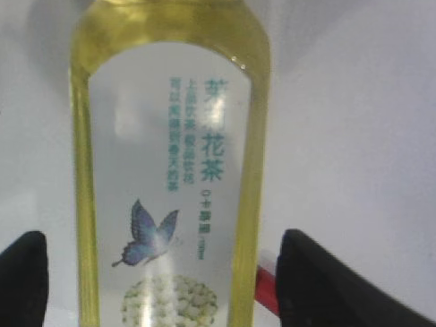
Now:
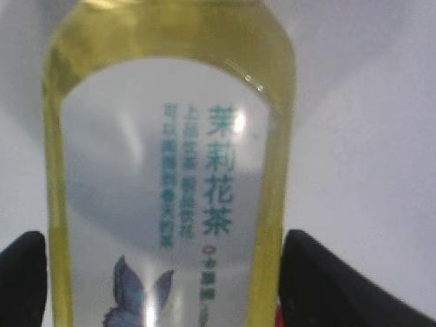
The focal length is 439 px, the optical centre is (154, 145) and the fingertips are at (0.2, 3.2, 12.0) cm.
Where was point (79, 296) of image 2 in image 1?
[102, 233]
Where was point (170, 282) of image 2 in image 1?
[175, 219]
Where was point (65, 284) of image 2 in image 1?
[91, 225]
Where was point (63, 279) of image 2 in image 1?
[89, 221]
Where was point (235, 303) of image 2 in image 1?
[225, 235]
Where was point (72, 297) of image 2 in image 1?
[96, 235]
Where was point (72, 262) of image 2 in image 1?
[96, 205]
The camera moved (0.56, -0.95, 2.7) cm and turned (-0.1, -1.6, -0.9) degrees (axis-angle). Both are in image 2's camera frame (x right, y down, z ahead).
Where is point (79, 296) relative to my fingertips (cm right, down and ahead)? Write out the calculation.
In image 1: (102, 233)
Lens distortion: small
Corrected for the turn = (102, 233) rotated by (0.1, 1.6, 0.9) degrees = (113, 231)
Parallax in y = 231 - 296 = -65 px
Pixels from centre = 231 - 145 = 86 px
Depth = (focal length · move down - pixels from centre · move ahead) / parallax = (439 · (-0.95) - 86 · 2.7) / (-65) = (-417.05 - 232.2) / (-65) = -649.25 / (-65) = 10.0 cm
Right of the camera = (x - centre x) · depth / focal length = (79 - 154) · 10.0 / 439 = -1.7 cm
Down from the camera = (y - centre y) · depth / focal length = (296 - 145) · 10.0 / 439 = 3.4 cm
From the fingertips = (right, down, depth) - fingertips = (-1.7, 3.4, 10.0) - (0.2, 3.2, 12.0) = (-1.9, 0.2, -2.0) cm
Would closing now pinch that exact spot? yes
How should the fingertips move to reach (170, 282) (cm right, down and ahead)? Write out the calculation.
In image 1: (175, 219)
Lens distortion: small
Corrected for the turn = (175, 219) rotated by (0.1, 1.6, 0.9) degrees = (186, 219)
Parallax in y = 219 - 282 = -63 px
Pixels from centre = 219 - 145 = 74 px
Depth = (focal length · move down - pixels from centre · move ahead) / parallax = (439 · (-0.95) - 74 · 2.7) / (-63) = (-417.05 - 199.8) / (-63) = -616.85 / (-63) = 9.8 cm
Right of the camera = (x - centre x) · depth / focal length = (170 - 154) · 9.8 / 439 = 0.4 cm
Down from the camera = (y - centre y) · depth / focal length = (282 - 145) · 9.8 / 439 = 3.1 cm
From the fingertips = (right, down, depth) - fingertips = (0.4, 3.1, 9.8) - (0.2, 3.2, 12.0) = (0.2, -0.1, -2.2) cm
Would closing now pinch that exact spot? yes
